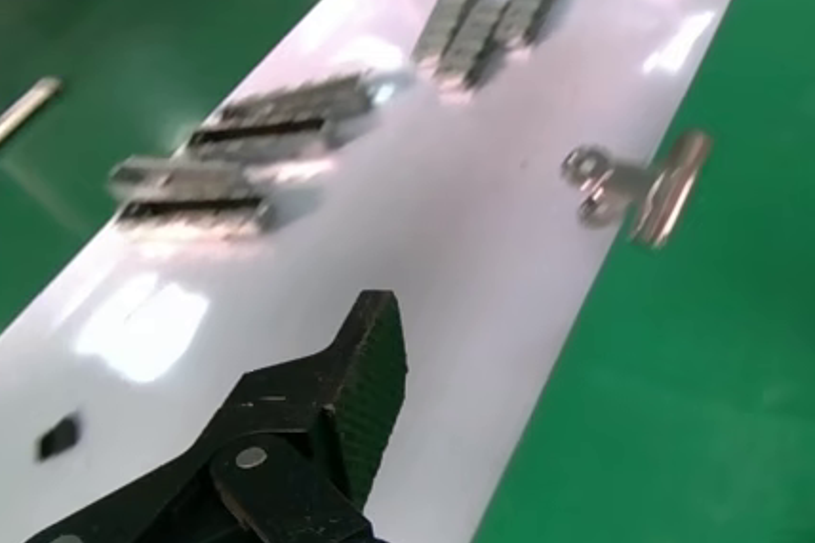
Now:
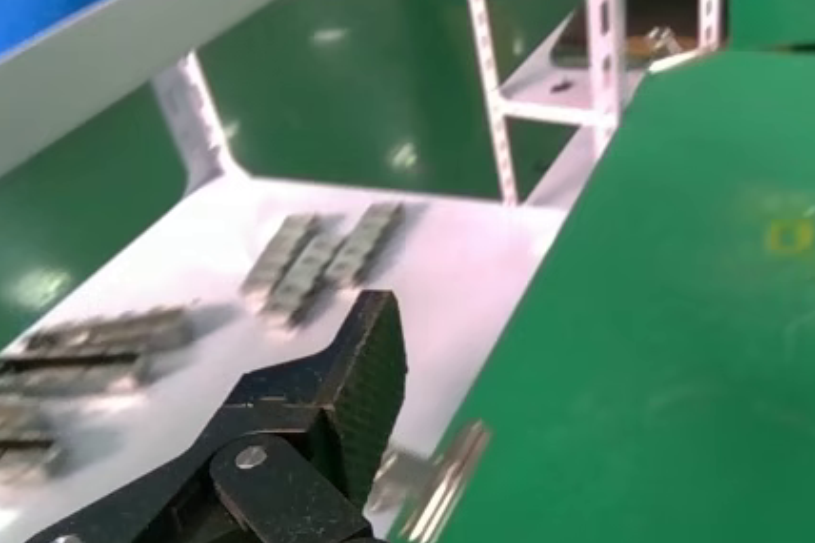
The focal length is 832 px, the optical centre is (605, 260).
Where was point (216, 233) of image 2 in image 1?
[378, 6]
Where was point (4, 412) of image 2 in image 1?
[212, 177]
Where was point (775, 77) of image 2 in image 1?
out of view
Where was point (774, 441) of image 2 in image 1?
out of view
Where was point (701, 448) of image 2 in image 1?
out of view
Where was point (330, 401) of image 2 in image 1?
on the gripper
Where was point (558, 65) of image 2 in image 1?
out of view
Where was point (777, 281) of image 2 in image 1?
out of view
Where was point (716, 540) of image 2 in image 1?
out of view
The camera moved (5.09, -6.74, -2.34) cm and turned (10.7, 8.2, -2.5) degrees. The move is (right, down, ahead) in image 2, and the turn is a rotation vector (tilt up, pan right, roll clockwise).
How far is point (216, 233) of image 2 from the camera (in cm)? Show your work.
Match in image 1: (378, 6)
Lens distortion: small
Corrected for the turn = (378, 6) rotated by (-10.7, -8.2, 2.5) degrees = (264, 148)
Shift in y = 148 − 233 = -85 px
Pixels from centre = 148 − 260 = -112 px
Depth = (focal length × move down − pixels from centre × move ahead) / shift = (832 × (-6.74) − (-112) × (-2.34)) / (-85) = (-5607.68 − 262.08) / (-85) = -5869.76 / (-85) = 69.1 cm
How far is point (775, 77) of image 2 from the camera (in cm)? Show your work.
Match in image 1: out of view, so can't triangulate
Depth by eye ≈ 69.8 cm
